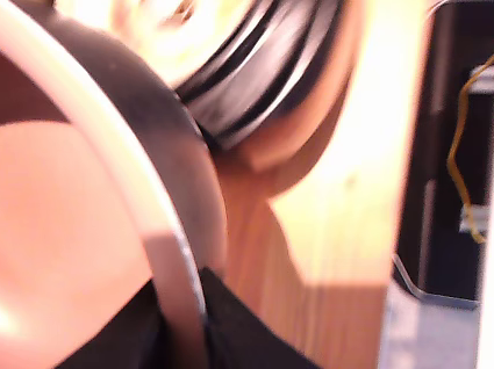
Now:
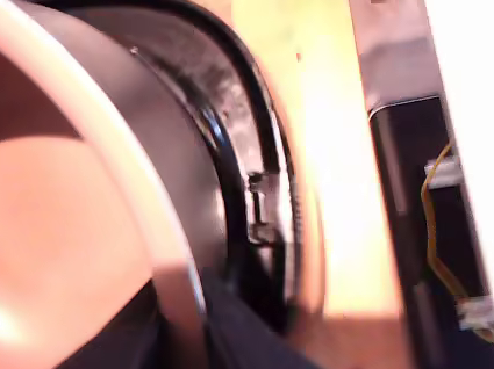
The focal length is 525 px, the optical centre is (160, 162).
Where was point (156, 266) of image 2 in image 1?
moved
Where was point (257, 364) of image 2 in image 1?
on the gripper
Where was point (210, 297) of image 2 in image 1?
on the gripper
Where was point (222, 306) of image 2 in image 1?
on the gripper
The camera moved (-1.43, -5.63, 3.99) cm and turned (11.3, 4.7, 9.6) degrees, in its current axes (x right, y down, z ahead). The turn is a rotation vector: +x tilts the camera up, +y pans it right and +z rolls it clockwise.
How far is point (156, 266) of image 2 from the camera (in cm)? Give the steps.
Same point in image 1: it moved, so can't triangulate
Depth by eye: about 10.1 cm
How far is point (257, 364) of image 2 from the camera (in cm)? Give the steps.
Same point in image 1: it moves with the camera, so can't triangulate
Depth by eye: about 8.5 cm
